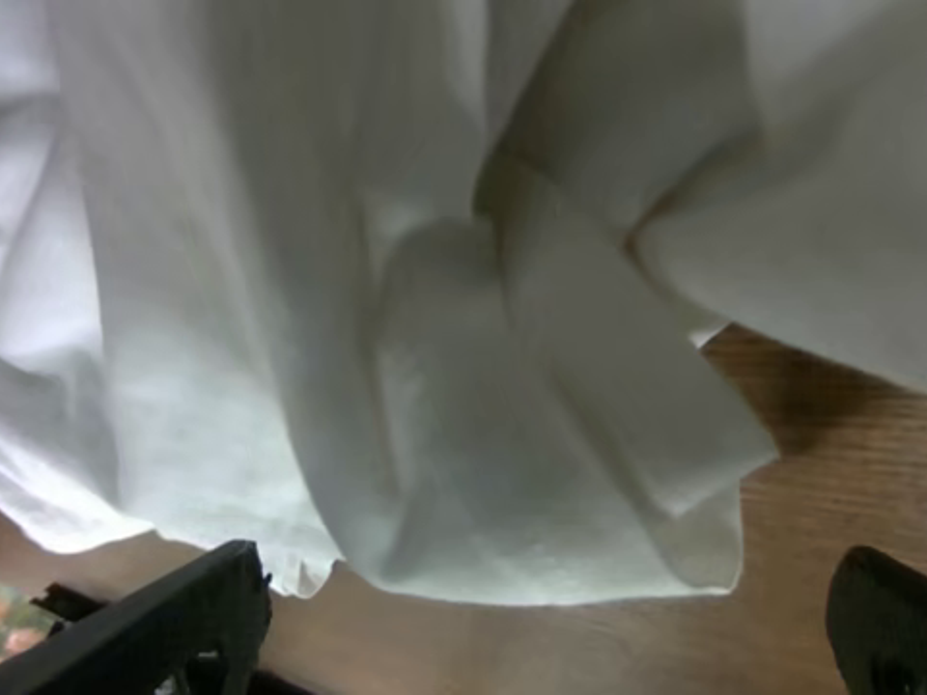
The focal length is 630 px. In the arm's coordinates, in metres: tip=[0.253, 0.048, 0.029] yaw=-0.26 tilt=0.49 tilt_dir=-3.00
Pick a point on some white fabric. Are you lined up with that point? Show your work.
White fabric: at (437, 329)
Where the gripper would land: (635, 422)
Gap right in the picture ≈ -0.021 m
Gap up in the picture ≈ 0.034 m
Picture right, in the arm's axes = (cos(yaw), sin(yaw)) = (cos(-0.26), sin(-0.26)) = (0.966, -0.257)
Picture up, in the arm's axes = (-sin(yaw), cos(yaw)) = (0.257, 0.966)
Move = gap right × picture right + gap up × picture up = -0.021 × (0.966, -0.257) + 0.034 × (0.257, 0.966) = (-0.012, 0.038) m
Goal = tip + move = (0.253, 0.048) + (-0.012, 0.038) = (0.241, 0.086) m
Distance to move = √((-0.012)² + 0.038²) = 0.040 m
Lined up (within 0.02 m)? 0.040 ≥ 0.02, so no
